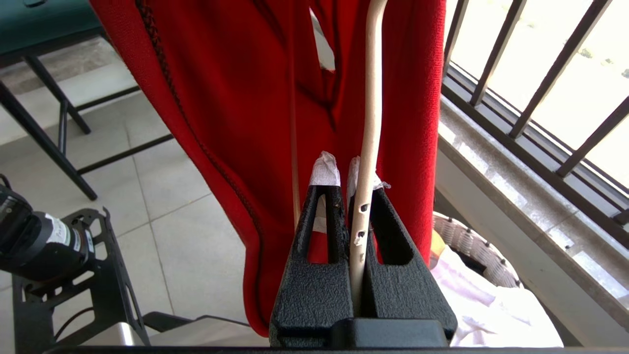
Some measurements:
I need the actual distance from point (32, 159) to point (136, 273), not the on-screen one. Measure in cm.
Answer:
77.1 centimetres.
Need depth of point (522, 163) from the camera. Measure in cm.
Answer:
76.7 centimetres.
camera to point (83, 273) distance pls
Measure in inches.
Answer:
19.3 inches.
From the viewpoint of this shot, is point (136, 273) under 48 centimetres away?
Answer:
No.
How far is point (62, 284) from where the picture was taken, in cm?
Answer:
48.0 centimetres.
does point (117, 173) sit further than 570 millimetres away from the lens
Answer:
Yes.
